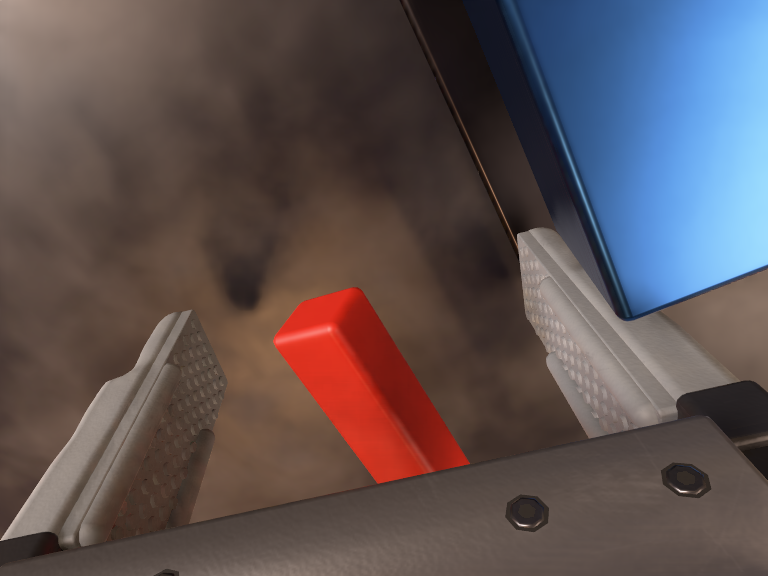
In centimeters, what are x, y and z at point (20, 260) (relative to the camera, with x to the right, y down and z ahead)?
(-12.0, -0.9, 16.9)

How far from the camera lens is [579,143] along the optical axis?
0.067m

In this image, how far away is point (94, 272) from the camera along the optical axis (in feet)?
0.558

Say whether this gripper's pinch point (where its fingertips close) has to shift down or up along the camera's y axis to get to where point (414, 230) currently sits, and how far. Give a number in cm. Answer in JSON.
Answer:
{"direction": "up", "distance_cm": 2.5}

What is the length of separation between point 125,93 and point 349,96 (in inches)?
2.47

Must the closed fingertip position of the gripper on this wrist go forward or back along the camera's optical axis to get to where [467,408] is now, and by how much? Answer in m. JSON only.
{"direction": "forward", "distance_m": 0.037}

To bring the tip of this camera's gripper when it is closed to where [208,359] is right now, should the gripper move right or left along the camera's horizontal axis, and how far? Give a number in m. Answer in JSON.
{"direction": "left", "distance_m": 0.046}

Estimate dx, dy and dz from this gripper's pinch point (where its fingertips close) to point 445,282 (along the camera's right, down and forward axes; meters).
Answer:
(0.026, -0.009, 0.013)

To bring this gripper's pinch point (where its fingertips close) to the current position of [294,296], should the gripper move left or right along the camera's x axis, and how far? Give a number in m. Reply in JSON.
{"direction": "left", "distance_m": 0.024}

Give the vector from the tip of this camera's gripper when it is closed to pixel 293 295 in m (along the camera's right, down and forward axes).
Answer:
(-0.024, -0.004, 0.018)

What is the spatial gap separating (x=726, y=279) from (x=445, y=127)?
8.8 centimetres

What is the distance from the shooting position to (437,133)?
0.475 feet

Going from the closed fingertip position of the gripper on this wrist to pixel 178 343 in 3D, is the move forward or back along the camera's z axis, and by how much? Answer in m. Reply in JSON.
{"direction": "back", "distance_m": 0.019}

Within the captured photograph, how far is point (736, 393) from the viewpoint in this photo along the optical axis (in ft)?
0.249

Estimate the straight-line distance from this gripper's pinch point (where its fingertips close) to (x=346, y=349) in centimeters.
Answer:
5.3

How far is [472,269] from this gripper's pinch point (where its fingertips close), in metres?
0.038

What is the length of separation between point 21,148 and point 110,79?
1.46 inches

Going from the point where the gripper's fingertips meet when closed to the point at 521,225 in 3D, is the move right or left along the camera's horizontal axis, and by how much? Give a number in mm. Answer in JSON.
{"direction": "right", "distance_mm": 47}

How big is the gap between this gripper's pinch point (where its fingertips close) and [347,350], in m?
0.053

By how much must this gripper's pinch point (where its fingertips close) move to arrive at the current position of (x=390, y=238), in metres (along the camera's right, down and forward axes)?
(0.008, -0.022, 0.007)
